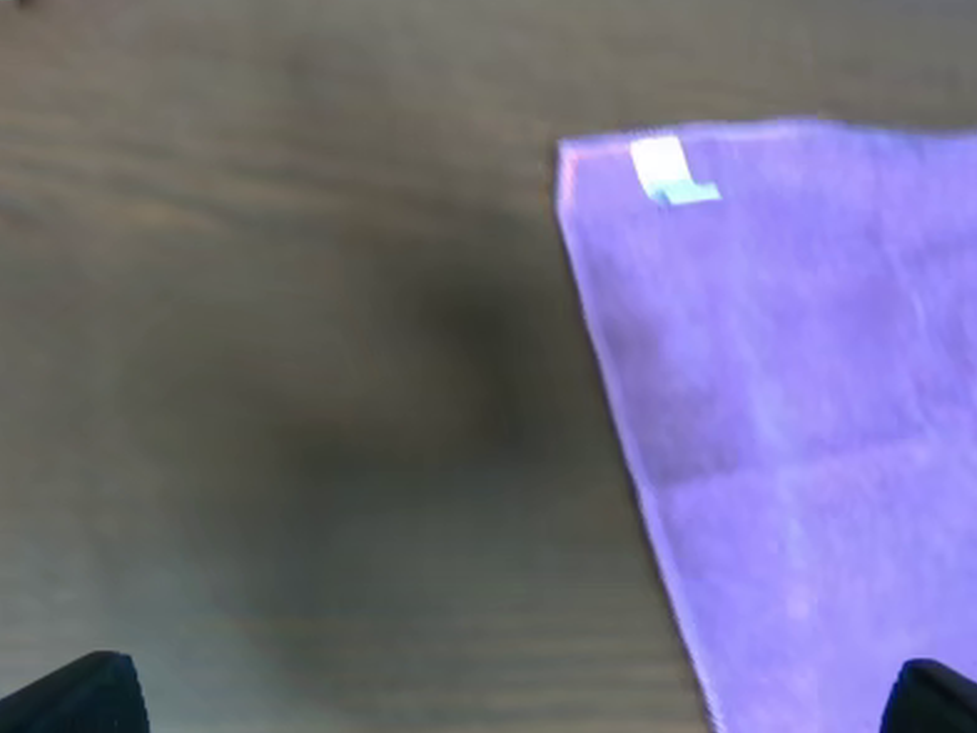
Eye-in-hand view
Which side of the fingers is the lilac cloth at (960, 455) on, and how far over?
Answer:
Right 173 mm
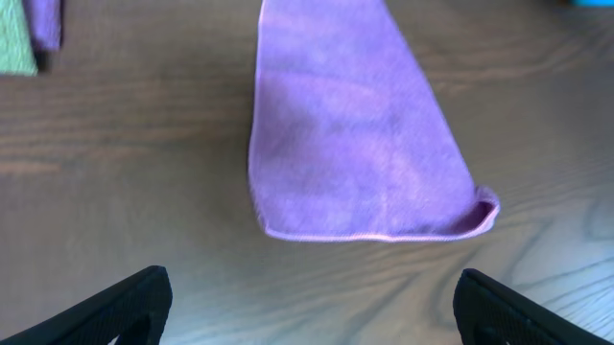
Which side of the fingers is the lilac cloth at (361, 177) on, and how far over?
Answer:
Right 52 mm
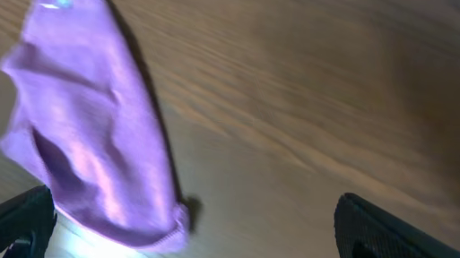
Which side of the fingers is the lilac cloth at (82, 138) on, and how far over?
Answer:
Left 129 mm
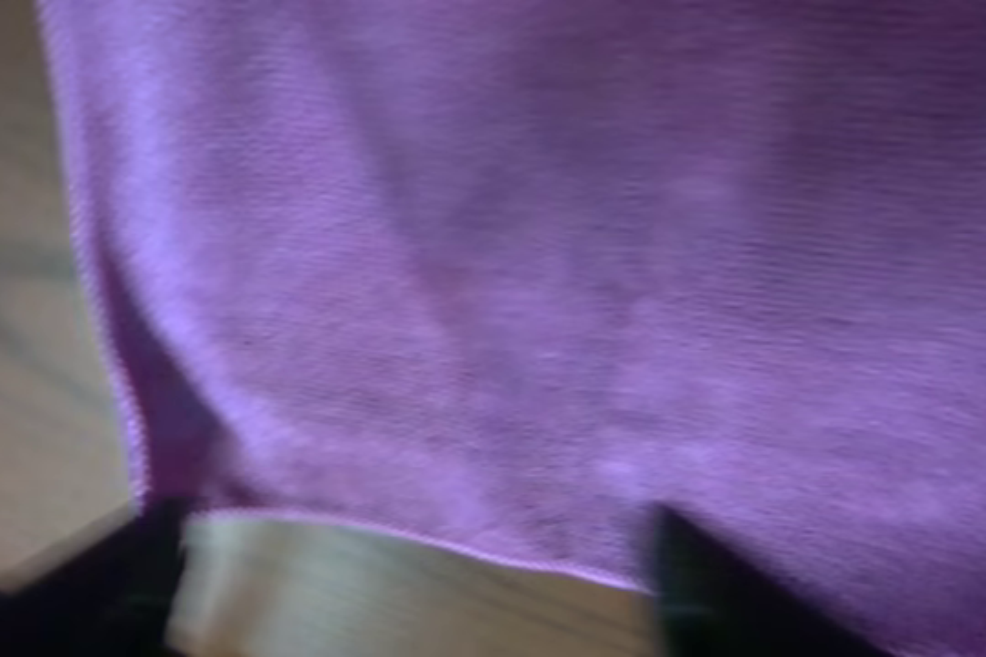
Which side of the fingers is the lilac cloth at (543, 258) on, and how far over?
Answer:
Right 30 mm
